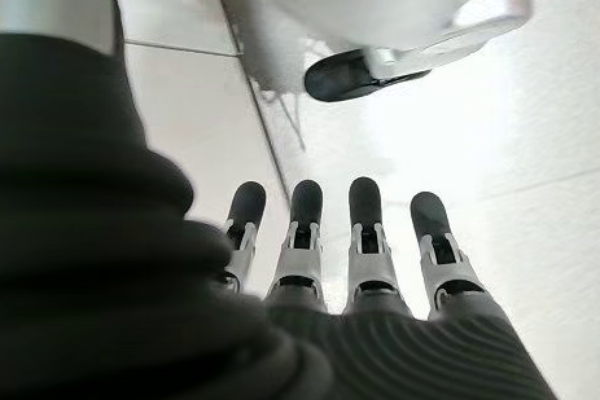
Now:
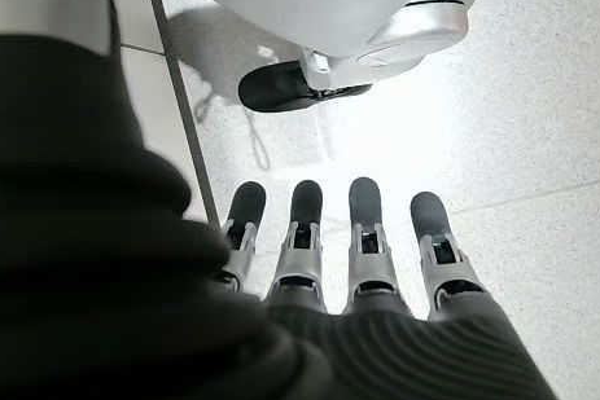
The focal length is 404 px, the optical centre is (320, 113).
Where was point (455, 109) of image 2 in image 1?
[520, 83]
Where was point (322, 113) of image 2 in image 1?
[383, 99]
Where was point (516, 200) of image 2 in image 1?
[590, 171]
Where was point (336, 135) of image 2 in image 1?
[398, 118]
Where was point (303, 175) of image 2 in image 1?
[368, 159]
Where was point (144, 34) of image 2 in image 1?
[218, 38]
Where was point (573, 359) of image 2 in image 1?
out of view
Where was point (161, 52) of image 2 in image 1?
[232, 53]
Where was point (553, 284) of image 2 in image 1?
out of view
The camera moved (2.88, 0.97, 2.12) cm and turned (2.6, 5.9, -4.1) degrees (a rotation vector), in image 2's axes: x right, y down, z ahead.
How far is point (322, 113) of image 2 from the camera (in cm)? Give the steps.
Match in image 1: (383, 99)
Lens distortion: small
Corrected for the turn = (383, 99) rotated by (-2.6, -5.9, 4.1) degrees = (341, 120)
Disparity in x = 341 - 322 = 19 px
Pixels from centre = 341 - 320 = 21 px
Depth = (focal length × move right - pixels from centre × move ahead) / disparity = (404 × 2.88 - 21 × 2.12) / 19 = (1163.52 - 44.52) / 19 = 1119 / 19 = 58.9 cm
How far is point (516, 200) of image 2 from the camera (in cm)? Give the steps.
Match in image 1: (590, 171)
Lens distortion: too large to triangulate
Depth by eye ≈ 61.0 cm
